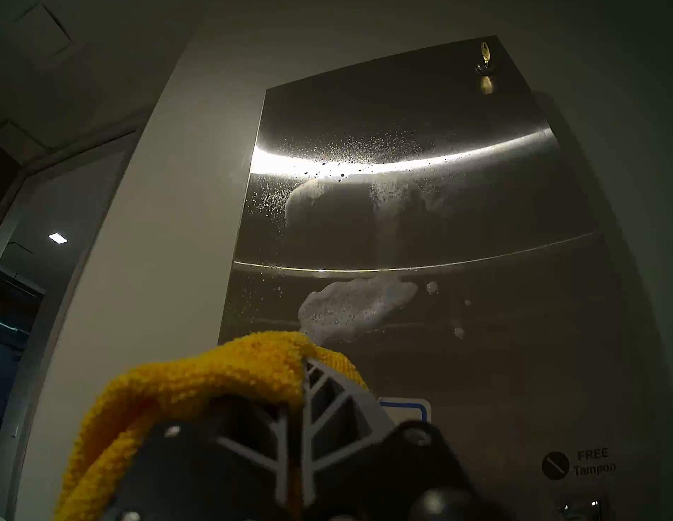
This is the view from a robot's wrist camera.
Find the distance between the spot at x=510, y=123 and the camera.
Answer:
317 millimeters
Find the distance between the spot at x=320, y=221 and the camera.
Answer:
314 millimeters
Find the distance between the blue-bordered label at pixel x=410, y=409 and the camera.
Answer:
216 millimeters
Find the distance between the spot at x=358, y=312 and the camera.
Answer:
259 millimeters
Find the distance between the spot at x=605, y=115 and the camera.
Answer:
367 millimeters
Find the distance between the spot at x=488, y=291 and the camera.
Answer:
243 millimeters
